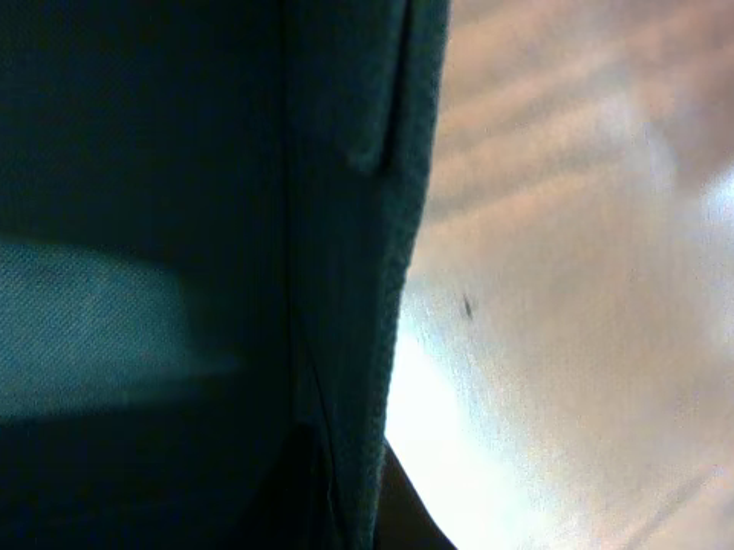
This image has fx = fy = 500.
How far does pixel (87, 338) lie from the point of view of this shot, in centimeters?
10.9 centimeters

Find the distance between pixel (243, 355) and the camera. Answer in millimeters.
124 millimeters

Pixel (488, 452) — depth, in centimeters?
18.0 centimeters

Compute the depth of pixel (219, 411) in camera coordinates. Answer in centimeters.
12.7 centimeters

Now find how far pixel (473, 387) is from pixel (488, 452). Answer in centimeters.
3.2 centimeters

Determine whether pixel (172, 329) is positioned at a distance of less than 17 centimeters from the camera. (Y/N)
Y

